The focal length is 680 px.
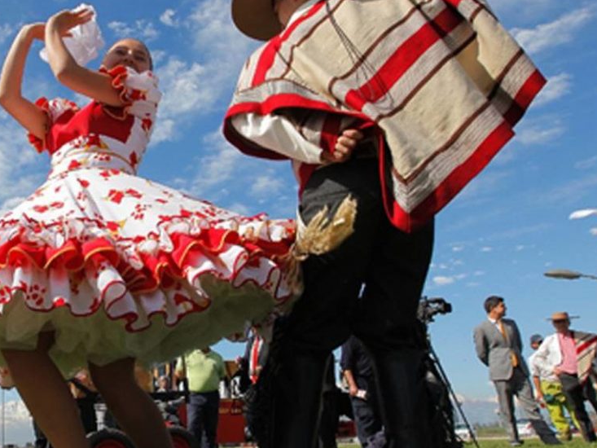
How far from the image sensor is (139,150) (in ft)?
10.3

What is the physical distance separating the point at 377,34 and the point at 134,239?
43.4 inches

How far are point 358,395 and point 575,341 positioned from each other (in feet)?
15.4

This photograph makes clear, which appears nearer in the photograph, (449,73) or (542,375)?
(449,73)

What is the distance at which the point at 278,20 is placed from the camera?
9.52 ft

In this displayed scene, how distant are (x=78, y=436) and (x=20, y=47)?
1844 mm

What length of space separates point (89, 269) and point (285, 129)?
2.69ft

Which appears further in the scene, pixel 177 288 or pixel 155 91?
pixel 155 91

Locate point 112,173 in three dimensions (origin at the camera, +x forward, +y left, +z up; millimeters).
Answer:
(2761, 765, 207)

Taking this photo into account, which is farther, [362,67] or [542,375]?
[542,375]

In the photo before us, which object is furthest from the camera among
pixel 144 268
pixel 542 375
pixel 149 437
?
pixel 542 375

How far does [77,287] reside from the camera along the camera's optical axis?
6.93ft

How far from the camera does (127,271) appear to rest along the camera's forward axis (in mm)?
2161

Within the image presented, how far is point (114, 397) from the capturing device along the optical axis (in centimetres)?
263

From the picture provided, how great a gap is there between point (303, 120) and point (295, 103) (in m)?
0.07

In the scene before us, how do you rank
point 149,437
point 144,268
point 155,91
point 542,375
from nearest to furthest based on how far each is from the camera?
1. point 144,268
2. point 149,437
3. point 155,91
4. point 542,375

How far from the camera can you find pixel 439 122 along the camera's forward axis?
2275 mm

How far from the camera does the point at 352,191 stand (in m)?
2.38

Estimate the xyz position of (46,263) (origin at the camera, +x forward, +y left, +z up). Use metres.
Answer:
(2.07, 0.78, -0.12)

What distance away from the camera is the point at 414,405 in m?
2.47

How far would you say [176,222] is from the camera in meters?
2.34

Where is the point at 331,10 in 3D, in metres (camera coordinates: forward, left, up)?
(2.47, -0.12, 0.77)

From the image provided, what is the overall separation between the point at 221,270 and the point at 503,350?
909 centimetres
